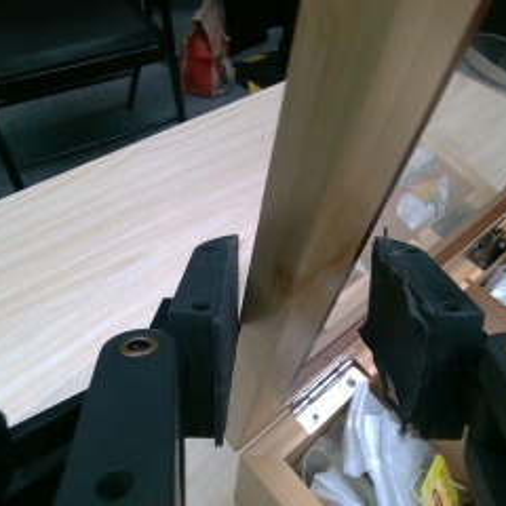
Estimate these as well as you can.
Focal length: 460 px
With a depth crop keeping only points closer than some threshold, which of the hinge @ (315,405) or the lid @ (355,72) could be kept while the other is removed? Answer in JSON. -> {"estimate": "the lid"}
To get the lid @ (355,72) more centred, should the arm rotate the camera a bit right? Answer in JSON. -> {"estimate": "yes"}
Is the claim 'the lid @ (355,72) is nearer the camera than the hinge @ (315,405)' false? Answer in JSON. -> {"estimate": "no"}
